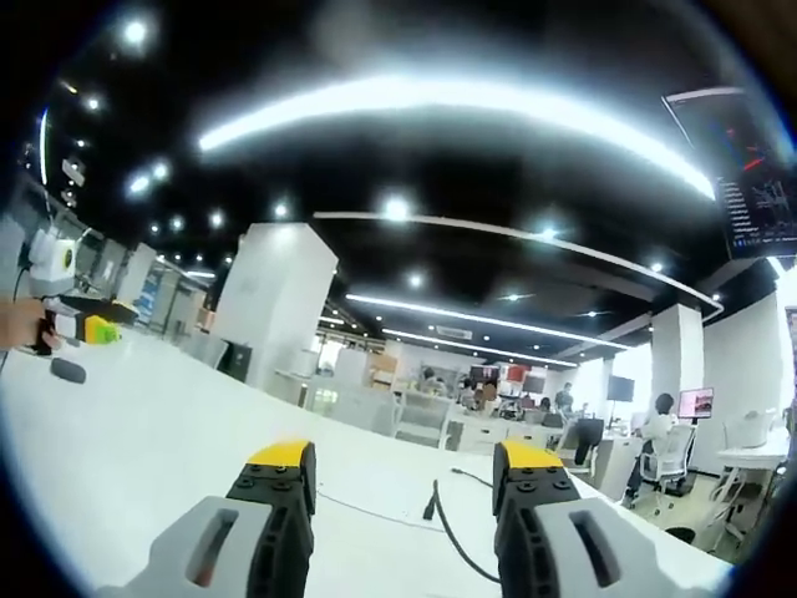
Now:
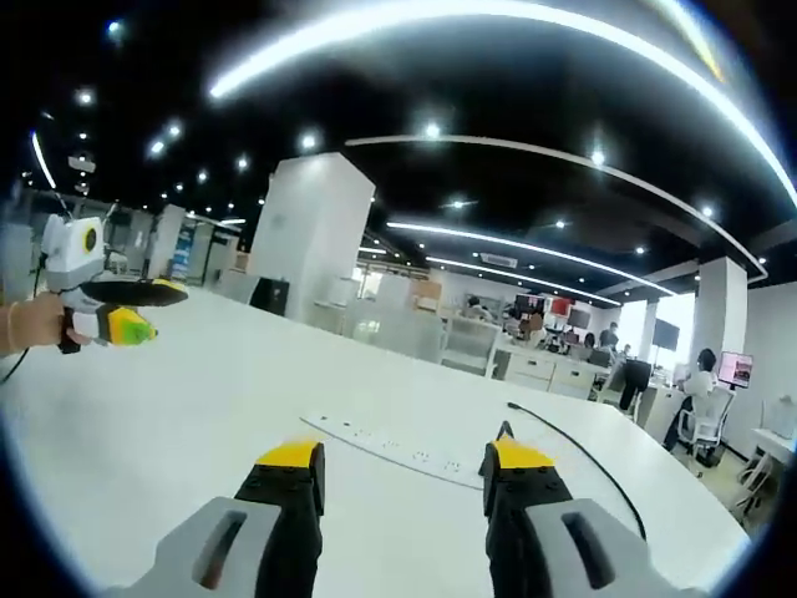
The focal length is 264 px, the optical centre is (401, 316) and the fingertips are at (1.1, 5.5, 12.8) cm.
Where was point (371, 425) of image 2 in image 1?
[333, 482]
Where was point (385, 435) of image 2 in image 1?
[349, 491]
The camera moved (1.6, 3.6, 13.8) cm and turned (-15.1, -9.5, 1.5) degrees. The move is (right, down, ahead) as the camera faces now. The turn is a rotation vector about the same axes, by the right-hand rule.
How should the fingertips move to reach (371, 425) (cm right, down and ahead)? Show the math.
Same point in image 1: (333, 482)
Lens distortion: too large to triangulate
Depth ≈ 36.4 cm
Right of the camera ≈ -4.4 cm
Down from the camera ≈ 16.0 cm
Offset = (right, down, depth) - fingertips = (-4.4, 16.0, 36.4) - (1.1, 5.5, 12.8) = (-5.5, 10.5, 23.6) cm
Between the fingers? no
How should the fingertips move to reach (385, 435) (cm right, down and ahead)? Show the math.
Same point in image 1: (349, 491)
Lens distortion: too large to triangulate
Depth ≈ 34.4 cm
Right of the camera ≈ -2.3 cm
Down from the camera ≈ 16.7 cm
Offset = (right, down, depth) - fingertips = (-2.3, 16.7, 34.4) - (1.1, 5.5, 12.8) = (-3.4, 11.2, 21.6) cm
Between the fingers? no
